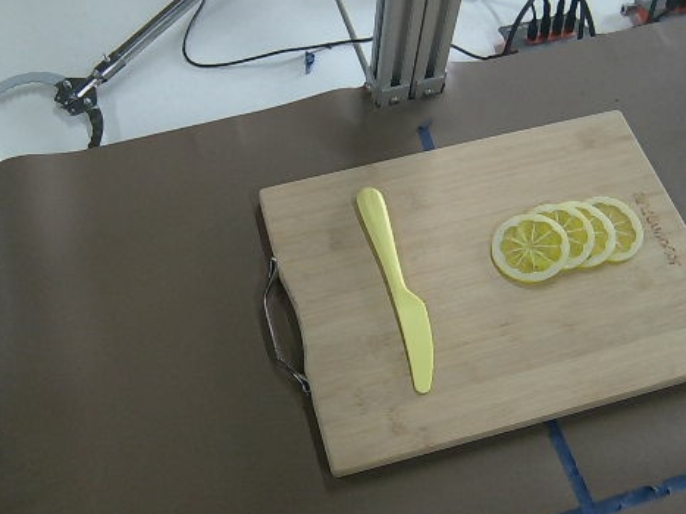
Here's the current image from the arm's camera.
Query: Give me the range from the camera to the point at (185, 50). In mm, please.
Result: Around 799 mm.
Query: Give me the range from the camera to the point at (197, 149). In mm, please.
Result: Around 607 mm.
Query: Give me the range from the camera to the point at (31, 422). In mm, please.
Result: Around 491 mm.
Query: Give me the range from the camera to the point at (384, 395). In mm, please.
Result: Around 494 mm.
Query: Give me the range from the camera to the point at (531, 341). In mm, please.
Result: Around 516 mm.
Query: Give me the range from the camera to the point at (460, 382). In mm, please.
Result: Around 500 mm.
